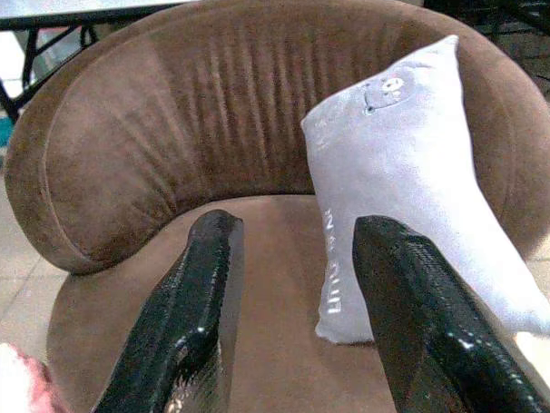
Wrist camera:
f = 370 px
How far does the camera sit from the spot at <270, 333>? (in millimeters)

502 millimeters

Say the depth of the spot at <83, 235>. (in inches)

23.2 inches

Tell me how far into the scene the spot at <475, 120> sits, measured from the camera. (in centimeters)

51.4 centimeters

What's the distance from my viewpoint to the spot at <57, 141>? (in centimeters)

56.0 centimeters

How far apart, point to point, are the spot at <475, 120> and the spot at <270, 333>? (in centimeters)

41.3 centimeters

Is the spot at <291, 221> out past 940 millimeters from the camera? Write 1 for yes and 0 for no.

0

